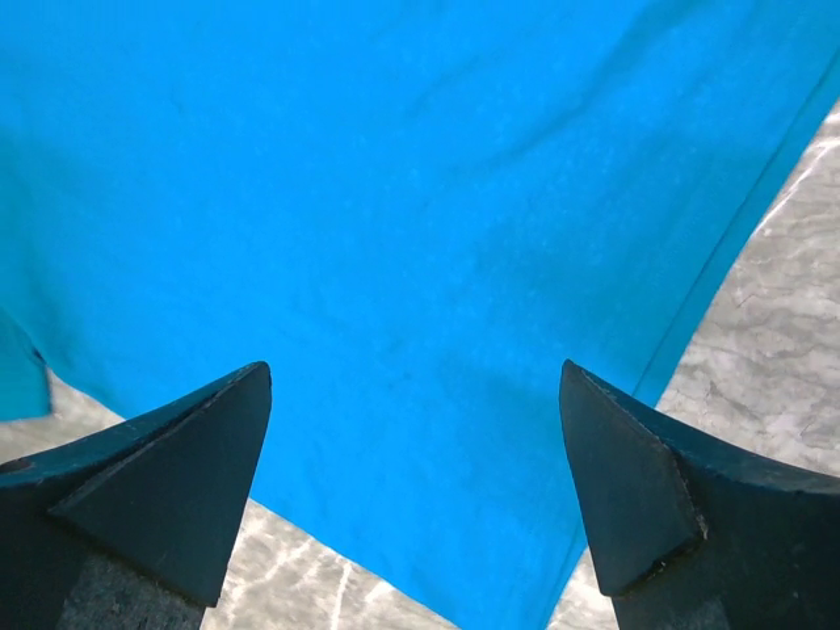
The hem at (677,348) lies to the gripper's right.
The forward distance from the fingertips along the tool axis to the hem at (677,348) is 6.1 centimeters.
